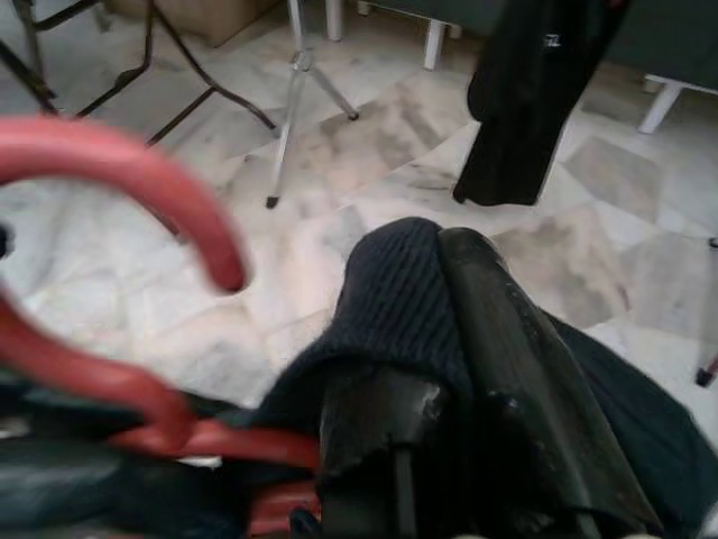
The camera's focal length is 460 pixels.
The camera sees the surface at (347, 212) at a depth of 1208 mm.
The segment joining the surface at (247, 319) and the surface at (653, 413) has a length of 984 mm.
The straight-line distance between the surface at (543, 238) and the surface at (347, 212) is 511 mm.
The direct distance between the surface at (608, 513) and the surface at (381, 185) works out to 1231 mm.
